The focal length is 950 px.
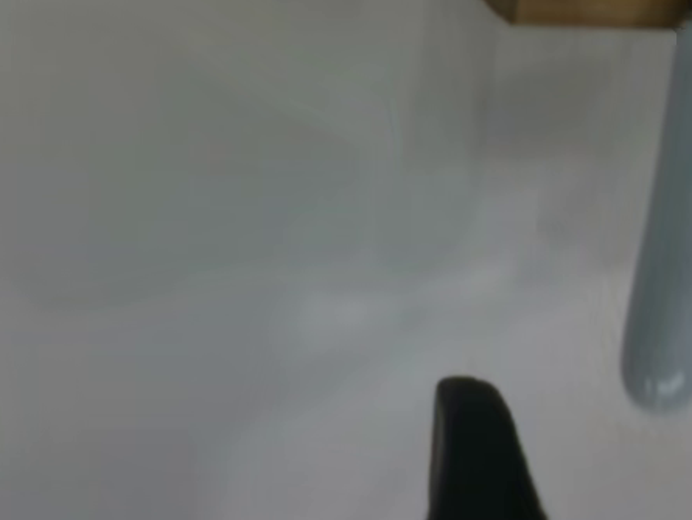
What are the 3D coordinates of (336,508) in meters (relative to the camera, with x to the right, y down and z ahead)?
(-0.002, 0.056, 0.219)

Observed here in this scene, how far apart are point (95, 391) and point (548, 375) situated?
0.10m

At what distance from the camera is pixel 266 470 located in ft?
0.70

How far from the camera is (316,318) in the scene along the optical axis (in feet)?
0.64

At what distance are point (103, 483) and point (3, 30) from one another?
3.93 inches

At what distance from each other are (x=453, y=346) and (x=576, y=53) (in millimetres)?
65

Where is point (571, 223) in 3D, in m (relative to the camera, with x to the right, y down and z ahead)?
(0.045, -0.007, 0.194)

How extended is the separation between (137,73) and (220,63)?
1.5 cm

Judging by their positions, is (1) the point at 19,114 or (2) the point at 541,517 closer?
(2) the point at 541,517

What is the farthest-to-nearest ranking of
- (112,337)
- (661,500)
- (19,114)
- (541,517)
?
(661,500)
(112,337)
(19,114)
(541,517)

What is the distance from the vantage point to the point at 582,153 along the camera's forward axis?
0.616 feet

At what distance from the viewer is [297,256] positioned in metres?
0.19

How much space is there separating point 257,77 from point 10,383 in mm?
82

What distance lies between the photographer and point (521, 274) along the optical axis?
19.8cm

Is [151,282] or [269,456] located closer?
[151,282]

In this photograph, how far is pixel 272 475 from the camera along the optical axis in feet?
0.70

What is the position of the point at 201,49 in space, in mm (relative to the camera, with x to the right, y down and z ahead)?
(-26, -38, 169)

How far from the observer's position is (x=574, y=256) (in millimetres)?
198

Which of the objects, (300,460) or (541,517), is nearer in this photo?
(541,517)

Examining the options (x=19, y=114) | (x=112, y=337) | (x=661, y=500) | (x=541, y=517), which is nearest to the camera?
(x=541, y=517)

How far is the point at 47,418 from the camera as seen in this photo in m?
0.20

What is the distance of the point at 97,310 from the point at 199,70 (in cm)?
5.4

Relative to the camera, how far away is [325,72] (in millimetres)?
174
